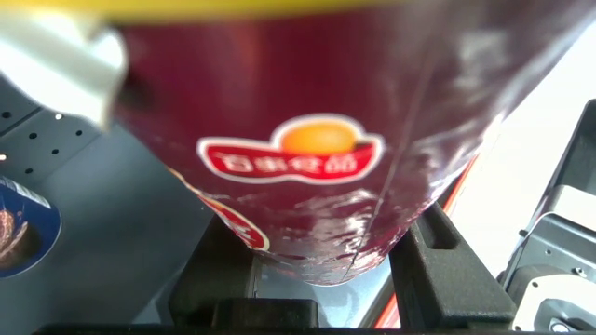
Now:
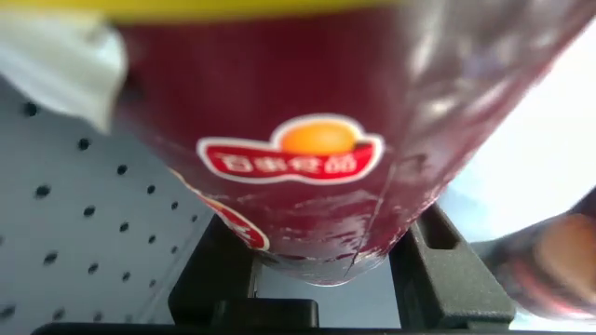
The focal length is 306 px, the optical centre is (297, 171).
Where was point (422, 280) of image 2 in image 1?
on the gripper
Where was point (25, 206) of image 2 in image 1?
out of view
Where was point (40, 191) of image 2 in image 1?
out of view
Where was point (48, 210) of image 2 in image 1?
out of view
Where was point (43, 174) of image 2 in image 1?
out of view
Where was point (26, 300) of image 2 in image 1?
out of view
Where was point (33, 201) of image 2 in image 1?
out of view
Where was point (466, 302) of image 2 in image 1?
on the gripper
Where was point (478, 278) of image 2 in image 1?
on the gripper
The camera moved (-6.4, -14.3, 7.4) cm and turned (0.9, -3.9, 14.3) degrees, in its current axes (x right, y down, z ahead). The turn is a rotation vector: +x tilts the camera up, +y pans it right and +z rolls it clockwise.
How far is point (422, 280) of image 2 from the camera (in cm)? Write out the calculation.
Same point in image 1: it moves with the camera, so can't triangulate
Depth by eye ~ 7.8 cm
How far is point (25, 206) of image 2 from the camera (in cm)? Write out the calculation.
Same point in image 1: out of view, so can't triangulate
Depth by eye ~ 12.4 cm
